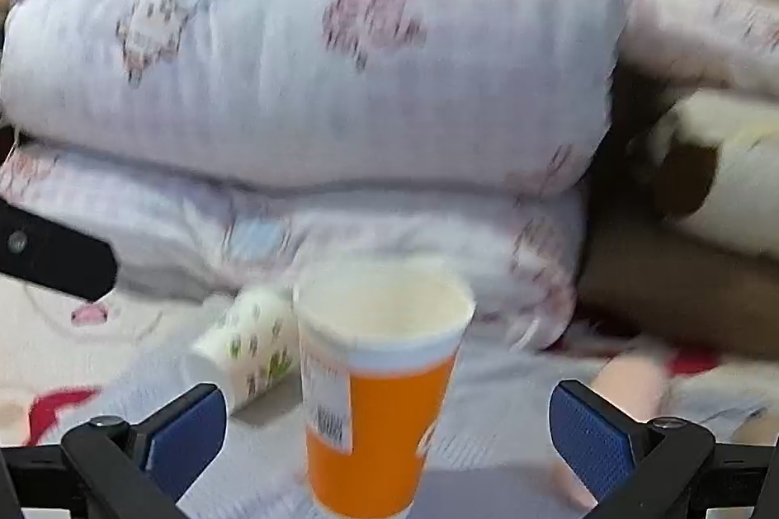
(1) Does the width of the tall orange paper cup exceed 13 cm?
A: No
B: Yes
Solution: A
(2) Depth of the tall orange paper cup from the viewer?
A: 18.0 cm
B: 27.3 cm
C: 11.8 cm
D: 7.8 cm
Solution: B
